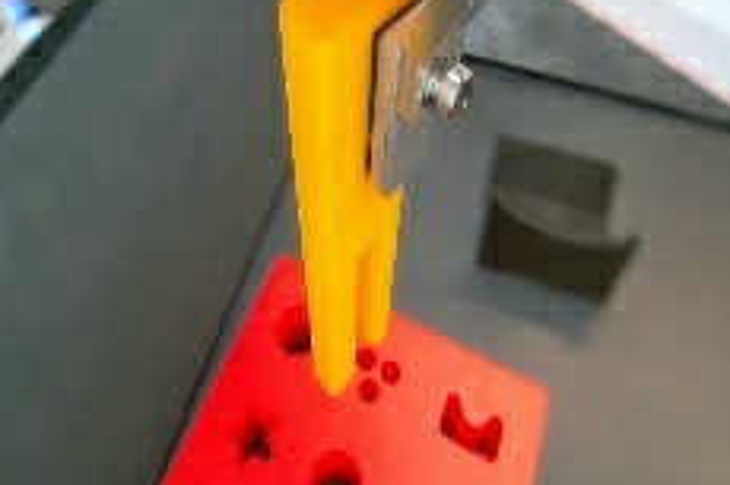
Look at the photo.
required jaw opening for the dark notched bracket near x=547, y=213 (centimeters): 11.9
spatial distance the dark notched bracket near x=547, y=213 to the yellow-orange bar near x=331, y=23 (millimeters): 441
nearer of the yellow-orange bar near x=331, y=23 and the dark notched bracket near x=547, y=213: yellow-orange bar
